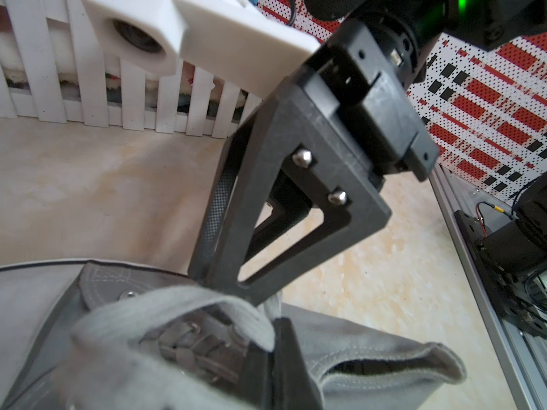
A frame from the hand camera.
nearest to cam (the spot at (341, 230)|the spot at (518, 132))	The spot at (341, 230)
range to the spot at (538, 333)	0.28 m
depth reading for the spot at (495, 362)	0.24 m
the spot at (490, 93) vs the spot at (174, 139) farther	The spot at (490, 93)
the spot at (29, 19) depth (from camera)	0.16 m
